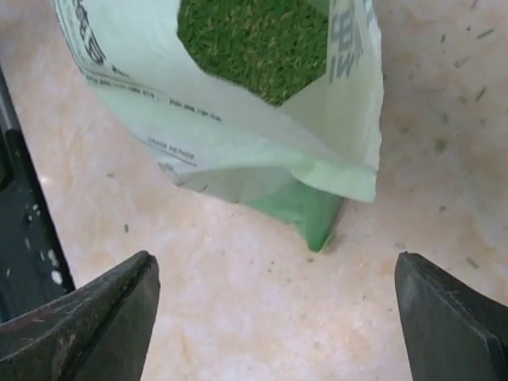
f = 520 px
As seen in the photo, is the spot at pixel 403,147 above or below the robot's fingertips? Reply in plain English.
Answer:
In the photo, the spot at pixel 403,147 is above the robot's fingertips.
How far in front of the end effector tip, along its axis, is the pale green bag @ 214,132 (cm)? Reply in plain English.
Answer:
The fingertips would draw level with the pale green bag @ 214,132 after a forward move of 5.2 cm.
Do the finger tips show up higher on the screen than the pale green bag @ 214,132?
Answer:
No.
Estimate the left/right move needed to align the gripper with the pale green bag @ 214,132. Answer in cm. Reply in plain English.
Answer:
The side offset from the fingertips to the pale green bag @ 214,132 works out to 2.4 cm left.
